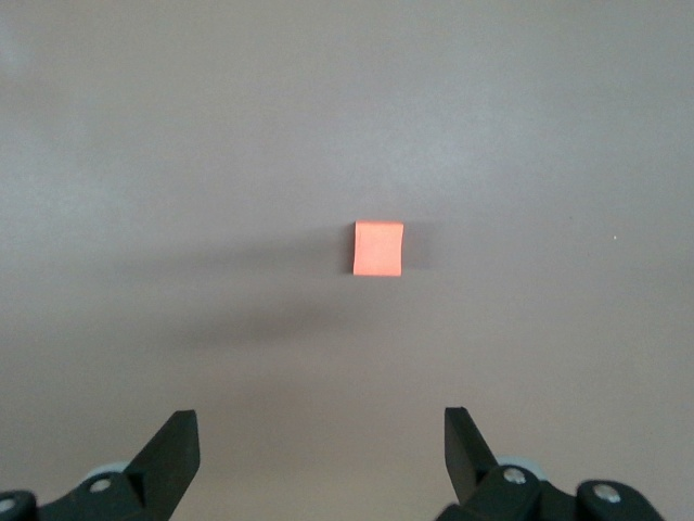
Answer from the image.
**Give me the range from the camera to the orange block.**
51.9 cm

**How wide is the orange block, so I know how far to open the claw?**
5.6 cm

